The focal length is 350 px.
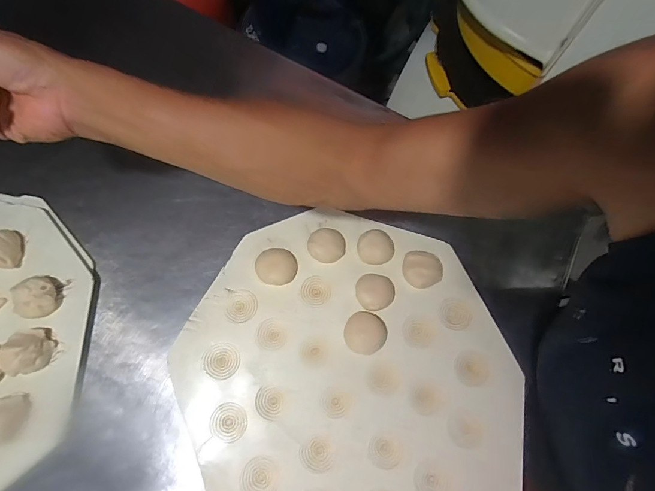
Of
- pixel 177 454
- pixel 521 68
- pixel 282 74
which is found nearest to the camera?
pixel 177 454

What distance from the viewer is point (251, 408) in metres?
0.425

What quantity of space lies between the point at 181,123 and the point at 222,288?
230 millimetres

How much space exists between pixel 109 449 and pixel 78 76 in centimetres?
39.6

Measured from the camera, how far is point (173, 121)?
0.299 metres

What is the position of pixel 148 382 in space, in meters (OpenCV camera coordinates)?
(-0.216, 0.166, 0.430)

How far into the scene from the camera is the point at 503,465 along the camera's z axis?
42.0 centimetres

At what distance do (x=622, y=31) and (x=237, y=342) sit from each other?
606 millimetres

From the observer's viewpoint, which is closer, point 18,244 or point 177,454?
point 177,454

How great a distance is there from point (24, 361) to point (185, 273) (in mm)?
190

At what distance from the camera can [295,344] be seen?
0.449 m

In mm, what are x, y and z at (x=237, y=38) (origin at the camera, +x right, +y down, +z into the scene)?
(-160, -367, 629)

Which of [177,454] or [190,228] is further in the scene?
[190,228]

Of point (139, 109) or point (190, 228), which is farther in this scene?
point (190, 228)

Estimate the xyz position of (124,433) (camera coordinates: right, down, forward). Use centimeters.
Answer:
(-23.9, 22.2, 41.7)

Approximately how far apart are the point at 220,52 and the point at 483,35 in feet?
1.479

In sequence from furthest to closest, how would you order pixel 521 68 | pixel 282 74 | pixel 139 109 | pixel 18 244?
pixel 282 74 > pixel 521 68 > pixel 18 244 > pixel 139 109

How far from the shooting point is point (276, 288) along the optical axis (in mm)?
468

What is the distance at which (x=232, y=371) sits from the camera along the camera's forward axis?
436mm

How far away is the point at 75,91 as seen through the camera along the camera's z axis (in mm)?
282

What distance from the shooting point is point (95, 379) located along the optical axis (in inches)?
16.95

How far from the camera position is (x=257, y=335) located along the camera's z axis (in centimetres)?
45.0

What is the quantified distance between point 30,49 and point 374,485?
52.6 cm
